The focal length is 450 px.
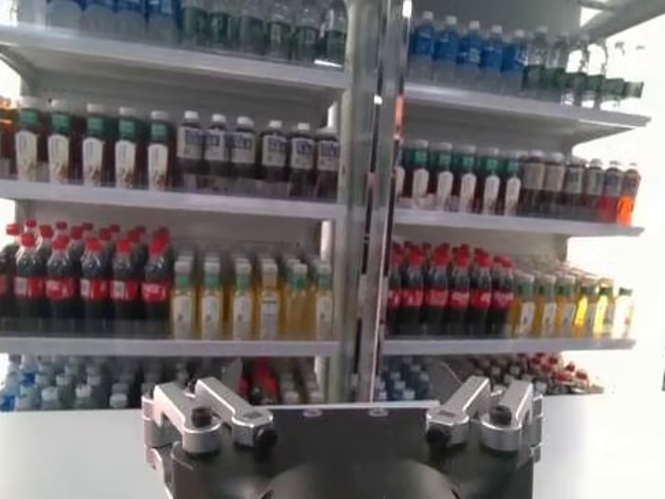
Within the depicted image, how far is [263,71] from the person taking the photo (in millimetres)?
1108

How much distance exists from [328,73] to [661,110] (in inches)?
61.47

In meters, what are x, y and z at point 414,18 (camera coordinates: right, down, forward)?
(0.229, -0.648, 1.291)

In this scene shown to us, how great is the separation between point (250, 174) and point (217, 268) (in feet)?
0.83

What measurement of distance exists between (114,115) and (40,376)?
702mm

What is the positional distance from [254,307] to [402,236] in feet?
2.12

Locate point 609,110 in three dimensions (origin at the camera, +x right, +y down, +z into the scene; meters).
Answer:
(0.837, -0.421, 1.414)

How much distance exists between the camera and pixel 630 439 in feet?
2.10

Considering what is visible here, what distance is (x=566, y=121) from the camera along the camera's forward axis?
1.42 metres

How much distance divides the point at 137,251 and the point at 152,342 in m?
0.23

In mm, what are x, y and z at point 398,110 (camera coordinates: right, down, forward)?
(152, -324, 1071)

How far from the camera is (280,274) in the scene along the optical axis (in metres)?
1.23

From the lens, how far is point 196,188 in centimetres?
112.8

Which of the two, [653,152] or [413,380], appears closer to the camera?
[413,380]

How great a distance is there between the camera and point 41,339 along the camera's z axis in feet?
3.26

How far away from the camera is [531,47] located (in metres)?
1.37

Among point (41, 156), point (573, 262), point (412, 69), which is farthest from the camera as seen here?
point (573, 262)

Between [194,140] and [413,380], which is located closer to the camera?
[194,140]

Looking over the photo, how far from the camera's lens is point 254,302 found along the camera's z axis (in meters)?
1.16

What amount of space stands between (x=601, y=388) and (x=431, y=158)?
89.1 centimetres

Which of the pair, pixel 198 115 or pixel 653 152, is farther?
pixel 653 152

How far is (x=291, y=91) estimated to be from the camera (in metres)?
1.22

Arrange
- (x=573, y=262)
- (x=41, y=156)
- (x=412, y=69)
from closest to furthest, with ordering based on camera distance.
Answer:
(x=41, y=156), (x=412, y=69), (x=573, y=262)
